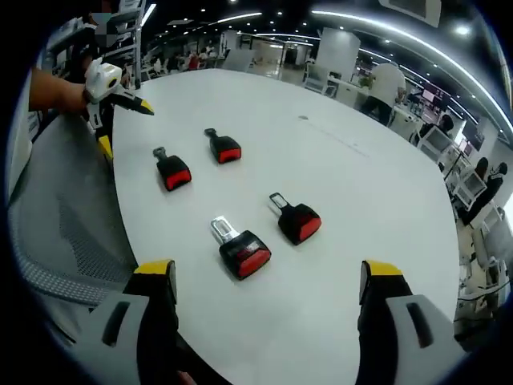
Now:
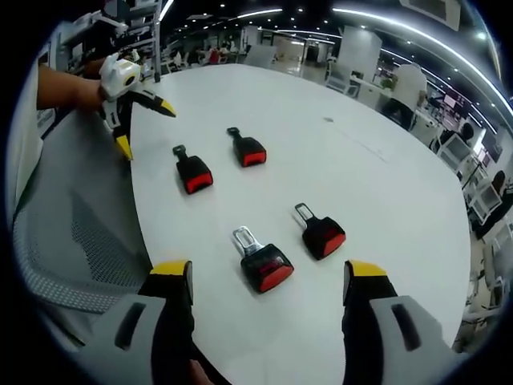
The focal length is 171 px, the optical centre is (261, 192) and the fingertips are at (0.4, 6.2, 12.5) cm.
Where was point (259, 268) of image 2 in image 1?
[237, 252]
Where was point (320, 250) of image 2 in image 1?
[296, 235]
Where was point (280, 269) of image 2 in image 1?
[258, 254]
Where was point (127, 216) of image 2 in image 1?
[111, 214]
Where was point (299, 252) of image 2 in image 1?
[276, 237]
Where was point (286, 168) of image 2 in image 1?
[261, 162]
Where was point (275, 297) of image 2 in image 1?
[255, 282]
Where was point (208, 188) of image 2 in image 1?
[187, 185]
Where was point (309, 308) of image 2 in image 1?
[291, 292]
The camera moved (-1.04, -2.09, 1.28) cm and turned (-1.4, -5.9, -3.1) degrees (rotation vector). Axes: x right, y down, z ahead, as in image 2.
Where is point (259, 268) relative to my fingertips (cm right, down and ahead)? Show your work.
In image 1: (237, 252)
Lens distortion: too large to triangulate
Depth ~ 17.9 cm
Right of the camera ~ -0.2 cm
Down from the camera ~ 8.5 cm
From the fingertips = (right, down, depth) - fingertips = (-0.2, 8.5, 17.9) - (0.4, 6.2, 12.5) = (-0.6, 2.3, 5.4) cm
Would closing now pinch that exact spot? no
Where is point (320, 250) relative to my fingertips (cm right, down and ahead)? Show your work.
In image 1: (296, 235)
Lens distortion: too large to triangulate
Depth ~ 20.8 cm
Right of the camera ~ 7.8 cm
Down from the camera ~ 7.7 cm
From the fingertips = (right, down, depth) - fingertips = (7.8, 7.7, 20.8) - (0.4, 6.2, 12.5) = (7.4, 1.5, 8.3) cm
Would closing now pinch that exact spot? no
